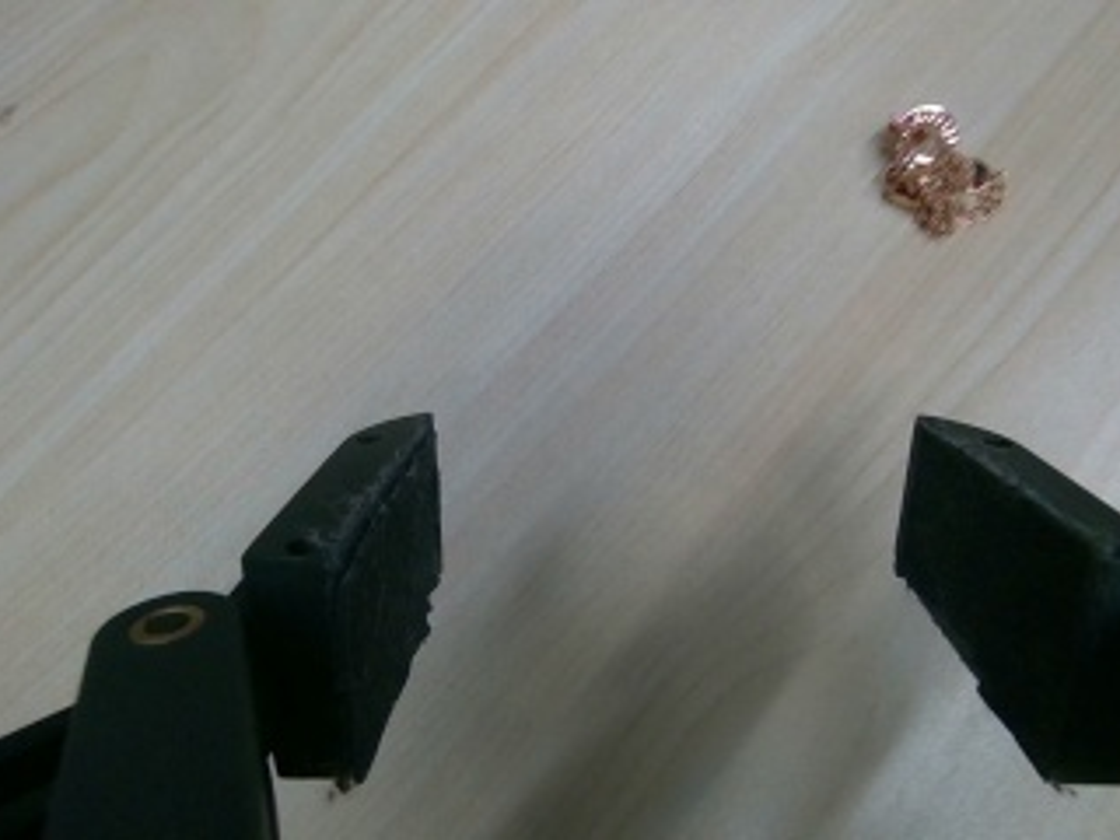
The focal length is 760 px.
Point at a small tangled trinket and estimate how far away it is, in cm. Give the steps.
Pixel: (943, 183)
Edge pixels: (889, 126), (975, 218)
Size in pixels = √((975 − 889)² + (218 − 126)²) = 126 px
Physical size ≈ 2.5 cm
Depth = focal length × physical size / size in pixels = 760 × 2.5 / 126 = 15.1 cm
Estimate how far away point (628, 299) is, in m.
0.141
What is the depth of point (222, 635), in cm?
6.4
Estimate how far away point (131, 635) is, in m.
0.064
